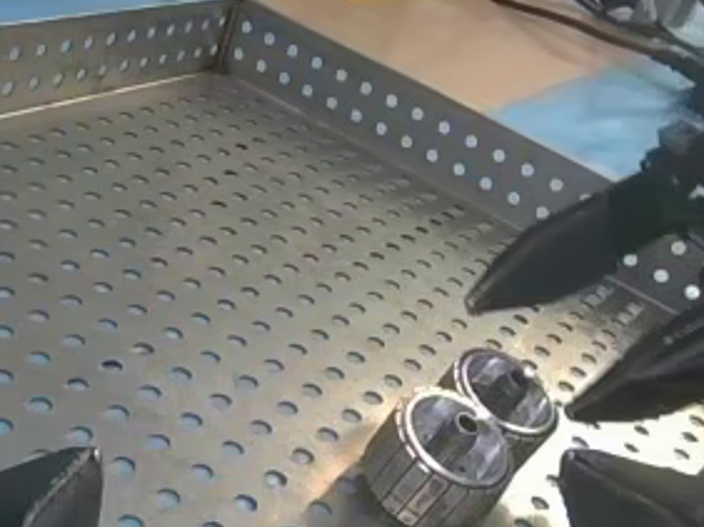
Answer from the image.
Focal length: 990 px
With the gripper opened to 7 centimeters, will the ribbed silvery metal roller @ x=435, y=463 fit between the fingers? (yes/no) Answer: yes
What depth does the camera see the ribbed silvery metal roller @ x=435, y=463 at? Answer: About 24.6 centimeters.
